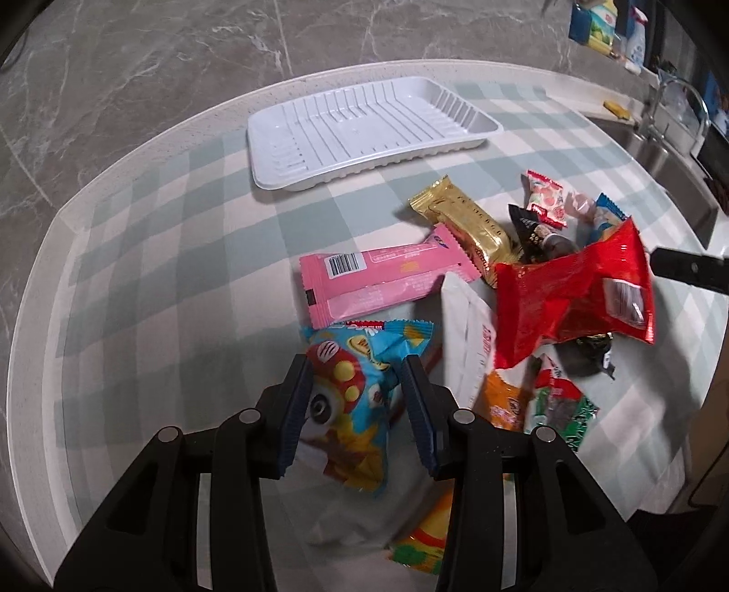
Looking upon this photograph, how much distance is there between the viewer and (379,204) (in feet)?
0.791

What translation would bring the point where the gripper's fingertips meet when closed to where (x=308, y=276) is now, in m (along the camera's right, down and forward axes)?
(-0.030, -0.044, 0.042)

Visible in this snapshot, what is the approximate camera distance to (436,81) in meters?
0.361

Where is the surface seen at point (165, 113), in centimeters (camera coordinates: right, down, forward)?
(-27.5, -25.6, 27.3)

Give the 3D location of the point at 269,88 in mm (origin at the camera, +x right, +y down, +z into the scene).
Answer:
(-123, -288, 309)

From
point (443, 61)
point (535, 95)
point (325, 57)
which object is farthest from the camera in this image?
point (535, 95)

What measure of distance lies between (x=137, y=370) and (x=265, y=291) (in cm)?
13.8

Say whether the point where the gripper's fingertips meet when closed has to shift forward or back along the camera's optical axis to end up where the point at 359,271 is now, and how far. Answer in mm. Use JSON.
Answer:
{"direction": "forward", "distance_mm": 41}

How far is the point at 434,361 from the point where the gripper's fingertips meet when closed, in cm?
6.3

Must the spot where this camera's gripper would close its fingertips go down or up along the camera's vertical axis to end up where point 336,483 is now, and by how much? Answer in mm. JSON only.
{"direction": "down", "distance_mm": 78}

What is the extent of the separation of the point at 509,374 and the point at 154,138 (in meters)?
0.507

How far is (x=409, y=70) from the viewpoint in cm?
33.6

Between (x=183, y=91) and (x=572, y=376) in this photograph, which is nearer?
(x=572, y=376)

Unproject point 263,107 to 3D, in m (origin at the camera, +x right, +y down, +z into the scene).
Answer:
(-0.133, -0.264, 0.324)

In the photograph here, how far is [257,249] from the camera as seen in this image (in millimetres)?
228

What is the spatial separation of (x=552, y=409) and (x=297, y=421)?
149 mm

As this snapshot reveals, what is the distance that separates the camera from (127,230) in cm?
27.0

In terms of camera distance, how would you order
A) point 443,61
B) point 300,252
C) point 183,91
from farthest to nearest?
point 443,61, point 183,91, point 300,252

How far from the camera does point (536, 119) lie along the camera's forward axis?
328mm

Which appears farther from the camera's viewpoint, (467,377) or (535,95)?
(535,95)

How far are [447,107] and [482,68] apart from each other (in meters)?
0.176

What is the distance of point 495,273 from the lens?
0.192 m

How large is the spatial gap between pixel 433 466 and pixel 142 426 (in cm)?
22.0

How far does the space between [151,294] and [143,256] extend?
0.062m

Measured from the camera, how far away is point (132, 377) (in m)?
0.176

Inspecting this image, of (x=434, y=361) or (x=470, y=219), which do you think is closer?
(x=434, y=361)

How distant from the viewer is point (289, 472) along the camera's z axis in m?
0.142
